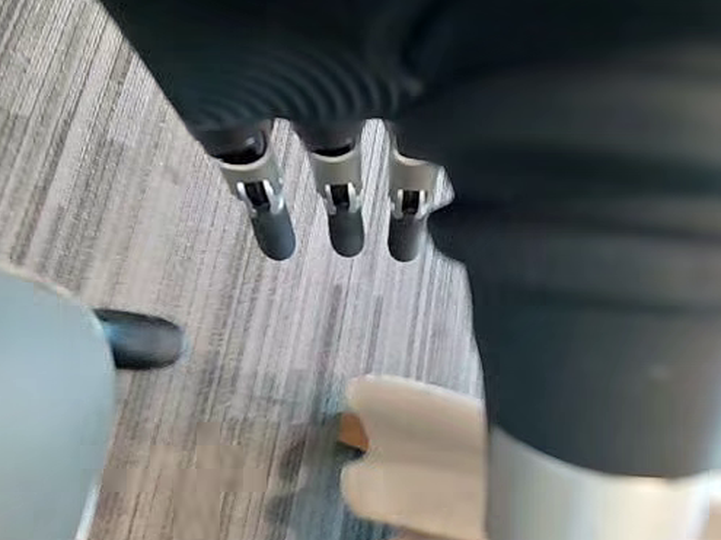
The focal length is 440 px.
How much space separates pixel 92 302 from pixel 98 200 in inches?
4.84

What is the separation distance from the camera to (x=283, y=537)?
56.8 cm

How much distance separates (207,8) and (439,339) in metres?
0.70

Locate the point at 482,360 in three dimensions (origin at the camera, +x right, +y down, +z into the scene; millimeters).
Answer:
(21, 16, 75)

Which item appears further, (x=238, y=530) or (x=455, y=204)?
(x=238, y=530)

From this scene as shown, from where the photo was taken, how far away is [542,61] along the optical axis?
0.05m

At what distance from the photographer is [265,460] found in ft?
1.90

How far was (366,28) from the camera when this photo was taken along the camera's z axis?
6.3 centimetres

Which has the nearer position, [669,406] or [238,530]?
[669,406]

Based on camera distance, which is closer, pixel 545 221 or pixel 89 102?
pixel 545 221

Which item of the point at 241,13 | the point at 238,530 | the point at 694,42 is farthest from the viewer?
the point at 238,530

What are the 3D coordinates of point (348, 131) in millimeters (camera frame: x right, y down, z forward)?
(-3, -36, 116)

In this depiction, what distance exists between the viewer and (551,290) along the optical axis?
6.0 cm

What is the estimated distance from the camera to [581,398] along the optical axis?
2.45 inches

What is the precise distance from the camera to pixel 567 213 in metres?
0.06

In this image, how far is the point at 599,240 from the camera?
0.06 m

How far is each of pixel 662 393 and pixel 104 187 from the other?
2.016 feet

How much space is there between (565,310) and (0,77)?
668 mm

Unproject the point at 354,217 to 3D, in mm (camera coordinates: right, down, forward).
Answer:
(-2, -20, 170)

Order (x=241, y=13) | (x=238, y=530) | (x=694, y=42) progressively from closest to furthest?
1. (x=694, y=42)
2. (x=241, y=13)
3. (x=238, y=530)

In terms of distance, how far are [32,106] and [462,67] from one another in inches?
24.80

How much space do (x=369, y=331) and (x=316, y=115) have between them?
61.2 cm

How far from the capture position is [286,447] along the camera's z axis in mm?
594
